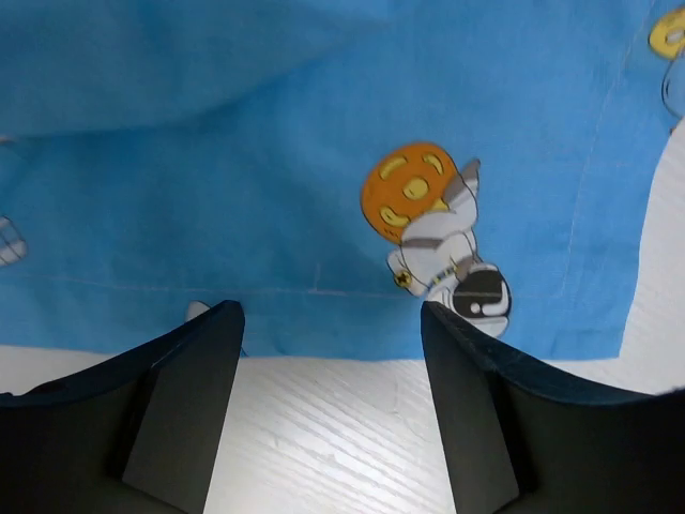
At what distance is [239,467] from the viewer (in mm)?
173

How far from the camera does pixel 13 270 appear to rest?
15.1 centimetres

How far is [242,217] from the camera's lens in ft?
0.50

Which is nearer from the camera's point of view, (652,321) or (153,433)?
(153,433)

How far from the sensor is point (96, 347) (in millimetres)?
158

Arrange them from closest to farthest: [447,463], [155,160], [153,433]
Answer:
[153,433] → [447,463] → [155,160]

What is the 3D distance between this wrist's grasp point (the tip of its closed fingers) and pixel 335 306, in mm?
11

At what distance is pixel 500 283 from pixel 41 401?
14.7 cm

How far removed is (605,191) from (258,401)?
0.519 feet

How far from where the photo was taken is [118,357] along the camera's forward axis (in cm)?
9.3

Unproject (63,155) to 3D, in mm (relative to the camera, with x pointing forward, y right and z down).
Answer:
(145, -99, -38)

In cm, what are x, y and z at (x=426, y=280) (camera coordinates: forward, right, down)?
(16.1, 3.1, 0.7)

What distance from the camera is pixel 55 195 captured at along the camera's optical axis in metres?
0.15

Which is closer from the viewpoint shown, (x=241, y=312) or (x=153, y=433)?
(x=153, y=433)

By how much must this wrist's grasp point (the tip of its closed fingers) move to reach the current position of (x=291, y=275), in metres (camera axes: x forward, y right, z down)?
(0.008, -0.014, -0.011)

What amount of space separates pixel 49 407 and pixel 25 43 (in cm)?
12.9

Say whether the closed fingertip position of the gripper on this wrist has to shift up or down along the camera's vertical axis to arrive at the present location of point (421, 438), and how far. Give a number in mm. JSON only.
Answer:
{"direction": "down", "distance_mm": 57}

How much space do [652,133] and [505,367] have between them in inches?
5.09

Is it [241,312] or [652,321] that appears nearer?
[241,312]

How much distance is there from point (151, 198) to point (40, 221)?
41mm

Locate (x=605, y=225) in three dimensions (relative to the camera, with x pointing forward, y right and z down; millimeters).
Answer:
(162, 101, -15)

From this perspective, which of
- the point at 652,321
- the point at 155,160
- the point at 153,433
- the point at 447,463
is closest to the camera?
the point at 153,433

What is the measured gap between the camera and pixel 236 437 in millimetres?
170

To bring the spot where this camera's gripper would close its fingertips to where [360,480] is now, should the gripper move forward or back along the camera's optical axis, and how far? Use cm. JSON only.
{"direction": "forward", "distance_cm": 2.8}

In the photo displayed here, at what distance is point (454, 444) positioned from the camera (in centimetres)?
10.6

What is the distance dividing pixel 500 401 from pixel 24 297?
6.56 inches

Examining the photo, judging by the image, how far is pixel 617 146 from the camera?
156 millimetres
